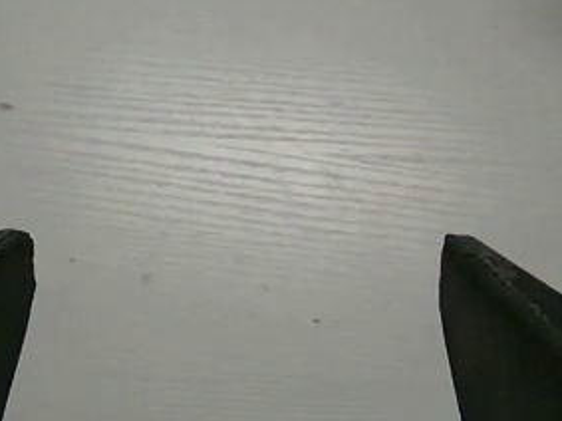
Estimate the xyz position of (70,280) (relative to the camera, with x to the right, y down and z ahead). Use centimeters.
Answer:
(-9.5, 3.2, 35.2)

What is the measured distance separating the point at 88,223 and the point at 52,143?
0.136ft

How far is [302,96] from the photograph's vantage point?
0.38 m

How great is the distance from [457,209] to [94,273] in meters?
0.17

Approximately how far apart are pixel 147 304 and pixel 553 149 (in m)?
0.21

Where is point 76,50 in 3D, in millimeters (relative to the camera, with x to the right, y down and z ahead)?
(-98, -77, 369)

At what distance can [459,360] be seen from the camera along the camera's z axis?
137 millimetres

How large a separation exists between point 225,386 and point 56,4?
0.649ft

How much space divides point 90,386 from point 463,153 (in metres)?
0.21

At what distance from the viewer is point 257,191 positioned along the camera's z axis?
1.208 feet

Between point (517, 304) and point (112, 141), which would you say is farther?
point (112, 141)

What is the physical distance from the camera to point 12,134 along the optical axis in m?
0.36

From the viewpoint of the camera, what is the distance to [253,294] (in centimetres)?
36.0

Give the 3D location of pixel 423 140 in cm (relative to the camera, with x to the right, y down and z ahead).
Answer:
(7.0, -3.5, 38.2)

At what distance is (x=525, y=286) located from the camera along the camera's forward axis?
0.12 meters

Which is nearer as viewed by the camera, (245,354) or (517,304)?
(517,304)

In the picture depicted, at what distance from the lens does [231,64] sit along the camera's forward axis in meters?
0.38

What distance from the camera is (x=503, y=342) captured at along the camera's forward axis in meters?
0.11

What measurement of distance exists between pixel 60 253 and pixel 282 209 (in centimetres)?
10.4

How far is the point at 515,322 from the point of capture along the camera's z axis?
10.5 centimetres
